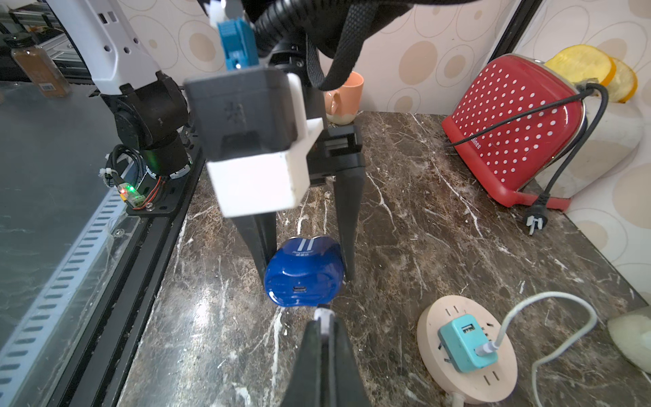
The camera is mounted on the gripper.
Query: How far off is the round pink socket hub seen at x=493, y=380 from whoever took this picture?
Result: 24.0 centimetres
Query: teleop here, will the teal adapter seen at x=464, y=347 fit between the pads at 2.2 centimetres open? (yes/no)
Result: No
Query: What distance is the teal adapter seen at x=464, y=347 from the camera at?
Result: 21.4 centimetres
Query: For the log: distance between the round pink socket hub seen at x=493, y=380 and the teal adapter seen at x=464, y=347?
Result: 7.1 centimetres
